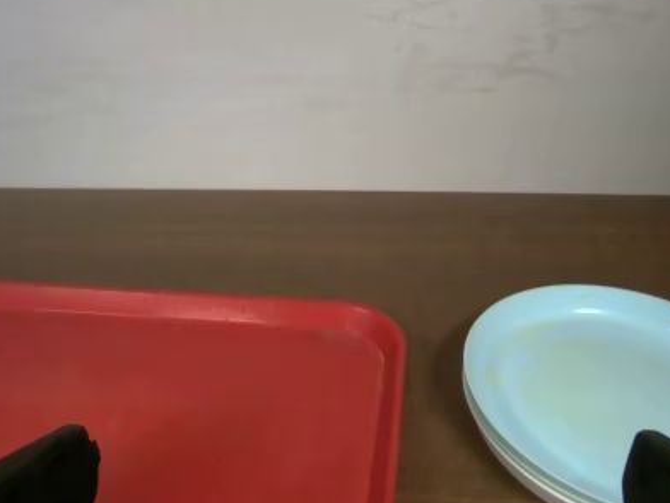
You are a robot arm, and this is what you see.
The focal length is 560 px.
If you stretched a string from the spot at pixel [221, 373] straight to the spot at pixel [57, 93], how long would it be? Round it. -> 42 cm.
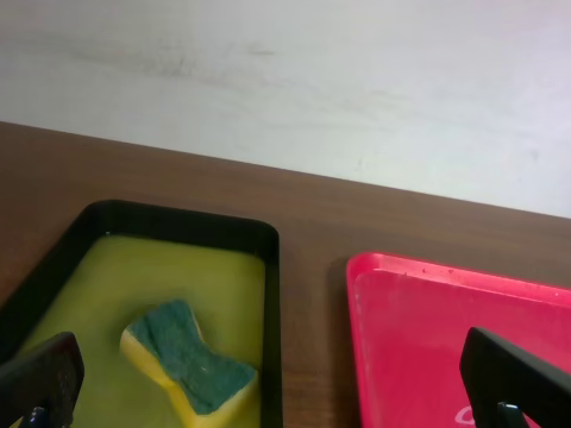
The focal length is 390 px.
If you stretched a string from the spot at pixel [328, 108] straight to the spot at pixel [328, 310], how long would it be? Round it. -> 34 cm.
